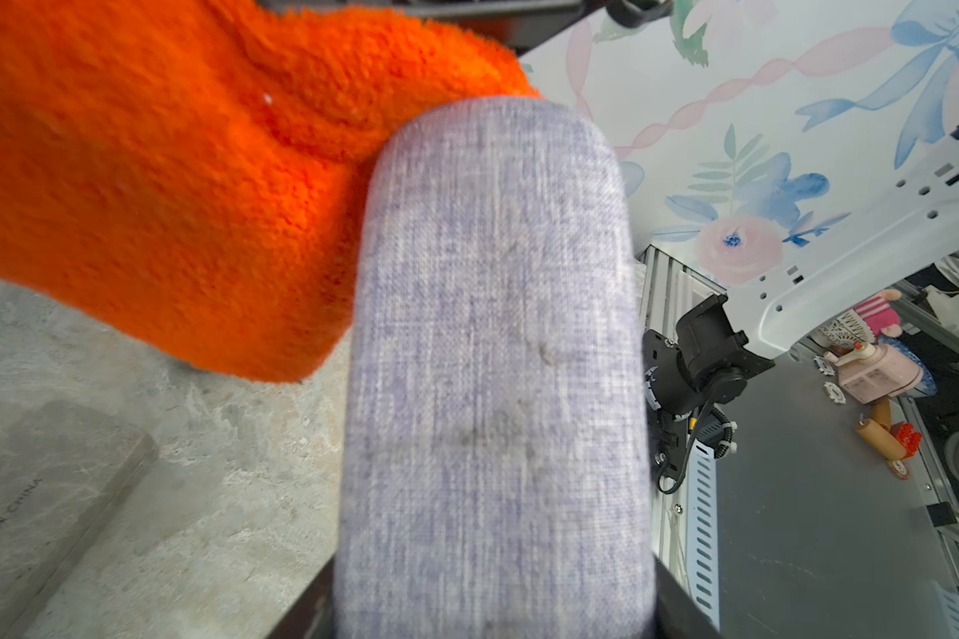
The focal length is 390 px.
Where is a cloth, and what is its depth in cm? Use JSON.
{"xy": [497, 556], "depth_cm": 6.2}
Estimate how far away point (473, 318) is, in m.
0.071
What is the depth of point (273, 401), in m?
0.342
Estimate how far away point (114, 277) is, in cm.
10.2
